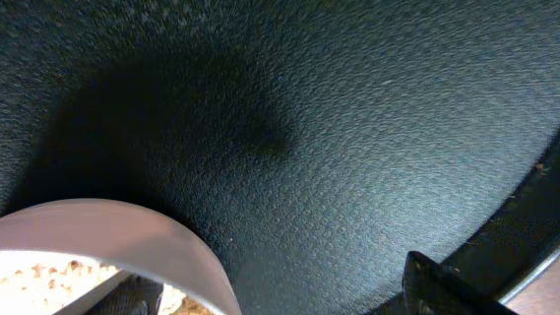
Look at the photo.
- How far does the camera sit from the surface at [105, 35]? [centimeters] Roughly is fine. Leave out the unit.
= 10
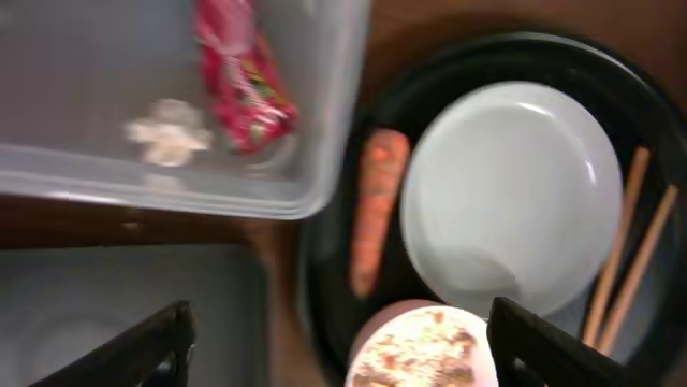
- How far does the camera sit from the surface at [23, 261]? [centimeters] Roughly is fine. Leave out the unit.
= 22
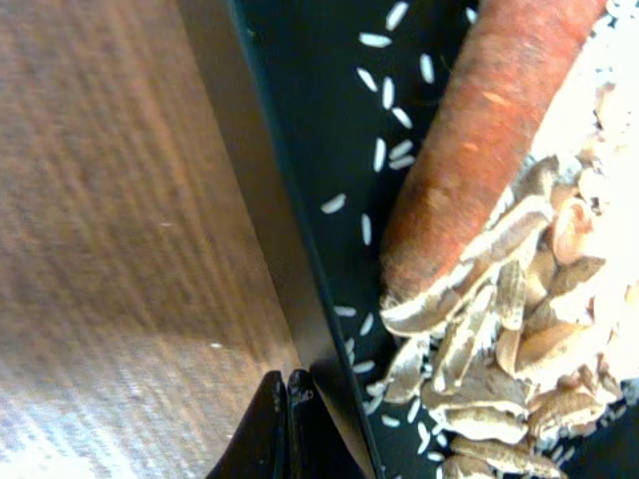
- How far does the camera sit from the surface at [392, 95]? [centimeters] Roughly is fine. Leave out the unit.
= 10
